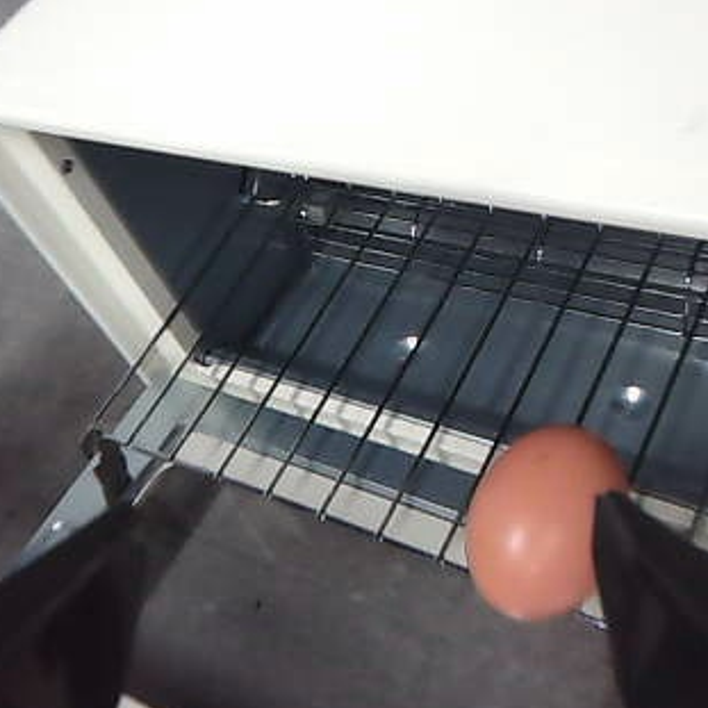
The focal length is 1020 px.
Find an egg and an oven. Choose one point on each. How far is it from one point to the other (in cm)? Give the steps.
Egg: at (542, 522), depth ≈ 28.6 cm
Oven: at (645, 14), depth ≈ 26.6 cm
Offset in the image plane ≈ 13.8 cm
Depth offset = 28.6 - 26.6 = 2.0 cm
Total distance = √(offset in the image plane² + depth offset²) = √(13.8² + 2.0²) = 13.9 cm
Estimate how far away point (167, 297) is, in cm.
43.6
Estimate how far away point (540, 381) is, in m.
0.430
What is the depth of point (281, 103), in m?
0.290
